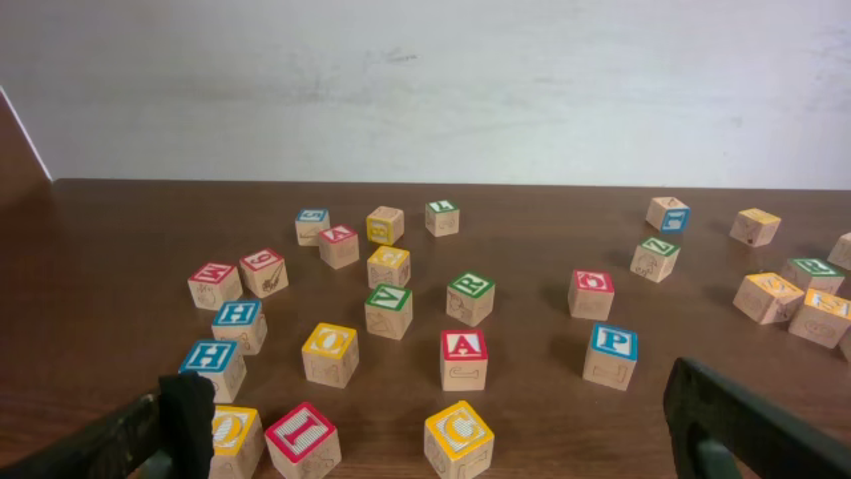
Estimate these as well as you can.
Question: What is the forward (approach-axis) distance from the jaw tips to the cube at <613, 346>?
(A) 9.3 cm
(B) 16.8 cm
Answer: (B) 16.8 cm

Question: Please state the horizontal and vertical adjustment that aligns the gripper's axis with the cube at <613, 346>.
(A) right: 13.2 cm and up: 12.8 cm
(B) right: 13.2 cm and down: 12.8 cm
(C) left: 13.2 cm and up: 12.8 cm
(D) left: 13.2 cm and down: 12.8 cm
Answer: (B) right: 13.2 cm and down: 12.8 cm

